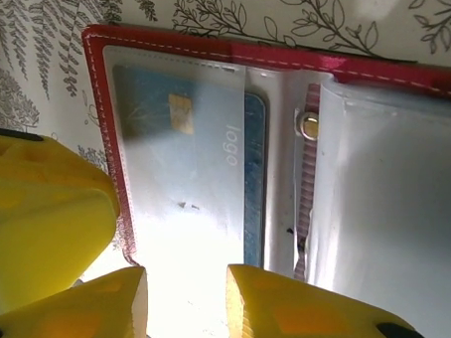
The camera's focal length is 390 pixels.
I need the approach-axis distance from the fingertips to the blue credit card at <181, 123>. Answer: 36 mm.
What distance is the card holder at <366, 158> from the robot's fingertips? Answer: 50 mm.
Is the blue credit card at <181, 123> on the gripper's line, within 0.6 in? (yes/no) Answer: No.
